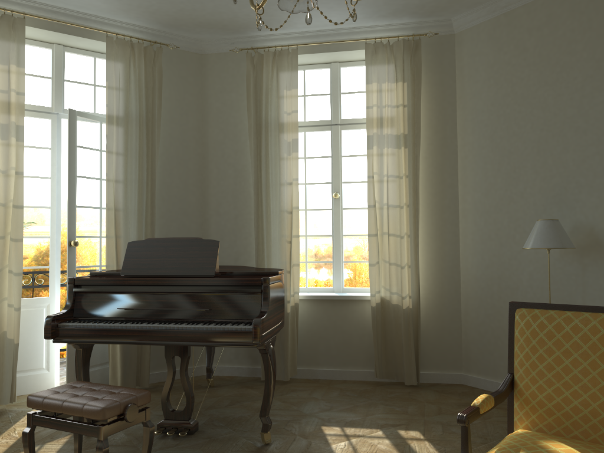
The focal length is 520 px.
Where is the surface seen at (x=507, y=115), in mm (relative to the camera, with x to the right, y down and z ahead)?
(1877, -1015, 4775)

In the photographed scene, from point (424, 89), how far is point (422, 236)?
1.50 metres

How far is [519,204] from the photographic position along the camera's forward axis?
4664 mm

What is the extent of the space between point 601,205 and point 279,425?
3020 mm

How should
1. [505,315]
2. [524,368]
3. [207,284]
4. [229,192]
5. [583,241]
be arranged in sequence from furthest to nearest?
[229,192] → [505,315] → [583,241] → [207,284] → [524,368]

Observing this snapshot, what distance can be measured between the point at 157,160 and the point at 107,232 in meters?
0.88

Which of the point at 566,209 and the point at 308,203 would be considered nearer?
the point at 566,209

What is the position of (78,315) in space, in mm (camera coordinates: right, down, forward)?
(-1600, 636, 3748)

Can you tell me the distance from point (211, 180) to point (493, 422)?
3.57 metres

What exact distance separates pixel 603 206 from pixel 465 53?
6.67ft

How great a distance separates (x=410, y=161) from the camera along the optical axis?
5145 millimetres

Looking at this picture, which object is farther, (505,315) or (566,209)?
(505,315)

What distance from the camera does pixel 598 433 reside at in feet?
6.98

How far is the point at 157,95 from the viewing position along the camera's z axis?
5.27 metres

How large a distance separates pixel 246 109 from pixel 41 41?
6.87 ft

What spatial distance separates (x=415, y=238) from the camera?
515 cm

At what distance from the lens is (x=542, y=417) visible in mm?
2271

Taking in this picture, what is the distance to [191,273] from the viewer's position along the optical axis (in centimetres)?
368

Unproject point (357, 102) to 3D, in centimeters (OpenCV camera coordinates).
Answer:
(61, -136, 575)

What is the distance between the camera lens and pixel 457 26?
205 inches

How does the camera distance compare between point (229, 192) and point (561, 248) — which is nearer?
point (561, 248)

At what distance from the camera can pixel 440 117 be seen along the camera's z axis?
5.27 m

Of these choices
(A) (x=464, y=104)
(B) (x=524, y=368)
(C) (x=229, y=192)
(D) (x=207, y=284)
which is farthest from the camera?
(C) (x=229, y=192)
